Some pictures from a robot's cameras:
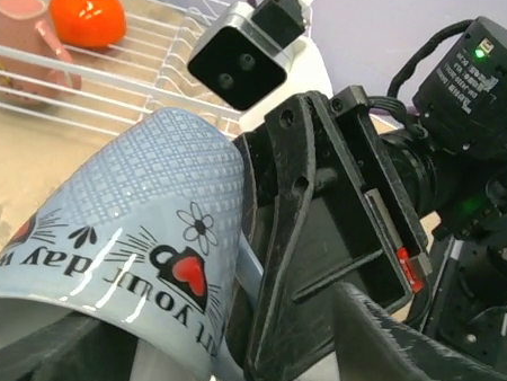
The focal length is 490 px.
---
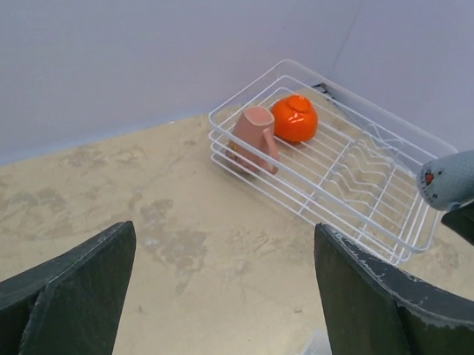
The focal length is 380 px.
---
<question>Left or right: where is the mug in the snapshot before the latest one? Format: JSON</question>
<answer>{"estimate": "left"}</answer>
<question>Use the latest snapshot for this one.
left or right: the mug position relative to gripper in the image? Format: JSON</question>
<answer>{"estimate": "right"}</answer>
